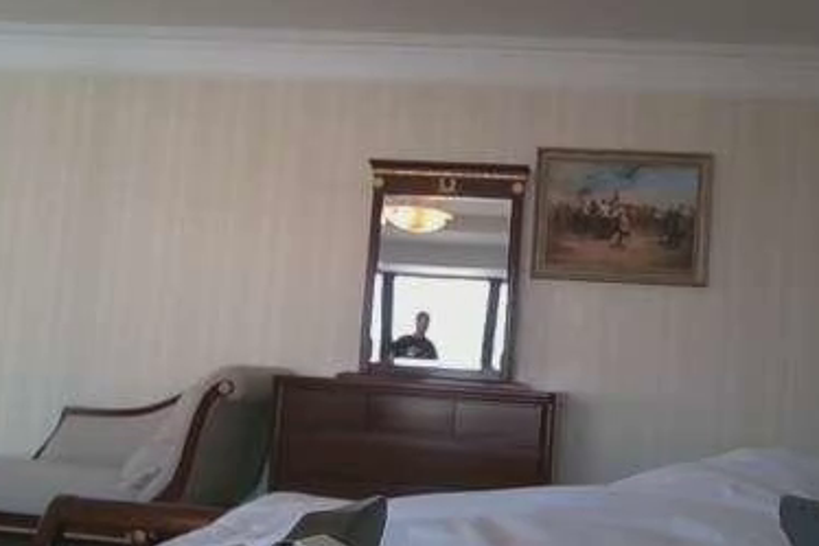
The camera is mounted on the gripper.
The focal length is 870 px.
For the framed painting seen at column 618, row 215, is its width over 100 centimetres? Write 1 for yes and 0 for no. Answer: 0
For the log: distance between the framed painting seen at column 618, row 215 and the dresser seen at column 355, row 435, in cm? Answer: 152.0 centimetres.
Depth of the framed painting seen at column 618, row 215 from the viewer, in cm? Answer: 395.2 centimetres.
